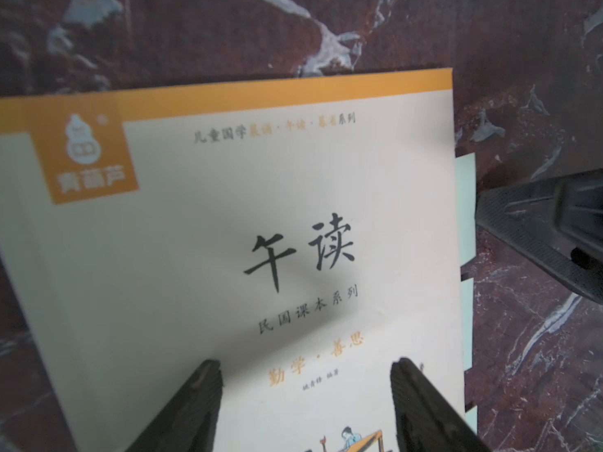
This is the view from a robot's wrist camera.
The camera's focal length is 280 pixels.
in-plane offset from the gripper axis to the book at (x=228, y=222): left: 3 centimetres, up: 4 centimetres
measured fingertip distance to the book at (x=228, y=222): 5 centimetres
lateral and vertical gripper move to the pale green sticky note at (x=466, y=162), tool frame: right: 8 centimetres, up: 5 centimetres
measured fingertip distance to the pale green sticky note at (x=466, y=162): 12 centimetres
